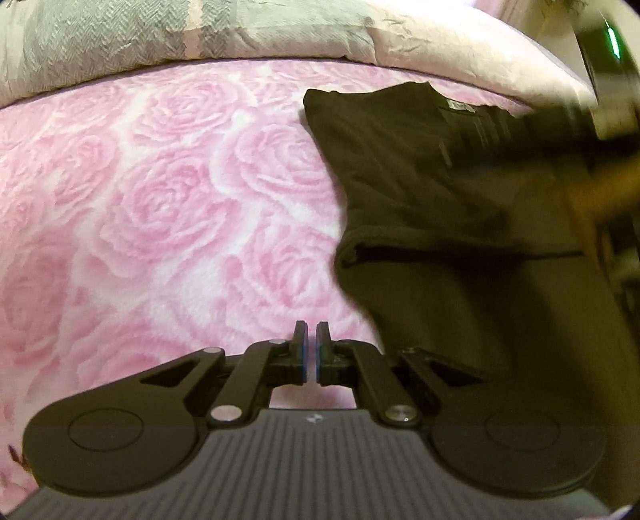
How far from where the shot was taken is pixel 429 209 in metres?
0.24

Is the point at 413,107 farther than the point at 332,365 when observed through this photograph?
Yes

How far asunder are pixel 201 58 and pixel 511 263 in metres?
0.46

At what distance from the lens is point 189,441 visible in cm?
5.0

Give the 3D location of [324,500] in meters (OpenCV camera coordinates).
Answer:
(0.001, 0.040, 0.039)

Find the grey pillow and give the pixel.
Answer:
(119,31)

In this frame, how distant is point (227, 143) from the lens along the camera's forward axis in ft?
0.83

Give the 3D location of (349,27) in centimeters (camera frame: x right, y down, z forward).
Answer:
(4.3, -35.1, 33.8)

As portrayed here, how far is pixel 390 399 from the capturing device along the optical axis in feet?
0.22

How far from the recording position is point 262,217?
0.22m

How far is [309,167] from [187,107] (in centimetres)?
16.4

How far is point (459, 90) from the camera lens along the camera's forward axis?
41.2cm

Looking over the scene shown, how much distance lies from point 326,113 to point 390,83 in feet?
0.54

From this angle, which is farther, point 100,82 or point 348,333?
point 100,82

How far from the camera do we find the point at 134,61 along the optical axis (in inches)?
11.38

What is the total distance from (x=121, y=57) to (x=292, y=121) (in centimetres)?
29.6

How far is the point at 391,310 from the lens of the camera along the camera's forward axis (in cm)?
18.9
